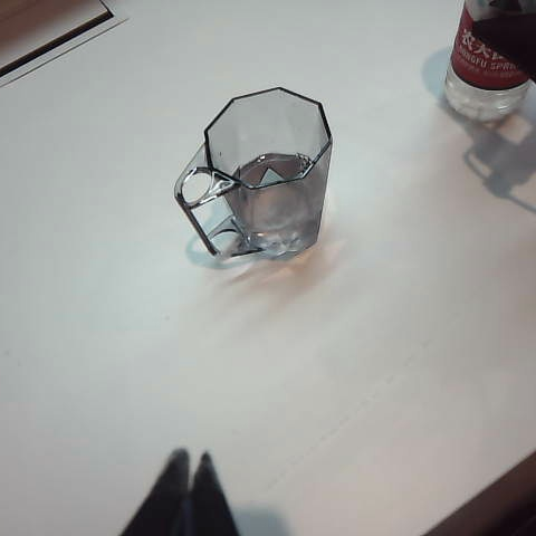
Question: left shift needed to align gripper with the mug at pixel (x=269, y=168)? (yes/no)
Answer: no

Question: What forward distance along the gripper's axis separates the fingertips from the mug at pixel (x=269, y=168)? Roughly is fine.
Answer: 31 cm

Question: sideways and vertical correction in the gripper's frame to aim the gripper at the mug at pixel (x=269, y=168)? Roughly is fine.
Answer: 3 cm to the right; 4 cm down

